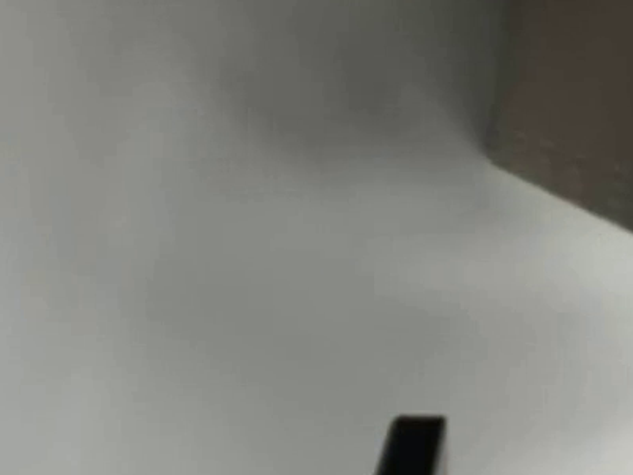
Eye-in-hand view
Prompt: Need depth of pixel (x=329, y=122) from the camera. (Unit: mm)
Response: Pixel (x=329, y=122) sits about 237 mm away.

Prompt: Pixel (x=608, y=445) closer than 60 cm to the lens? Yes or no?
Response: Yes.

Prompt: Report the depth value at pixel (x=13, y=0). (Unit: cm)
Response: 22.7 cm from the camera.

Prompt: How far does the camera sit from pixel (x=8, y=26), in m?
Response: Around 0.228 m.

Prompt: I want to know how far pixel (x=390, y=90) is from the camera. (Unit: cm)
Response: It's about 23.7 cm away.

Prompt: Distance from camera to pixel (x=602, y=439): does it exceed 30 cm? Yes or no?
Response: No.

